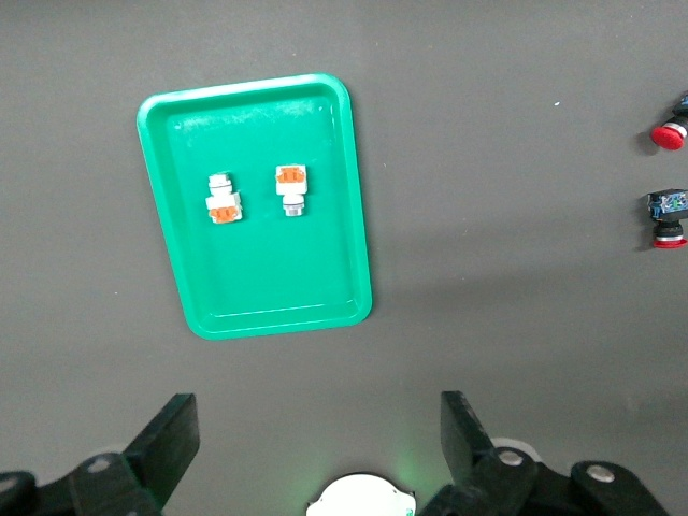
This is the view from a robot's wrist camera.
Depth to the green tray @ <280, 269>, please. Measure in mm. No need to be exact.
592mm
From this vantage point, how far off is pixel <535, 53>, in mm? No need to be exact.
509mm
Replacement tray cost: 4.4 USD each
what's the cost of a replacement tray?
A replacement tray costs 4.4 USD.
Does pixel <147, 231> lie beyond 200mm of the camera?
yes
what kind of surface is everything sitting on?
a plain grey flat surface
How far is the green tray @ <280, 269> to pixel <147, 231>, in mm? No need to be exact.
190mm
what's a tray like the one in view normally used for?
holding or carrying small items
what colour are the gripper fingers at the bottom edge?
black
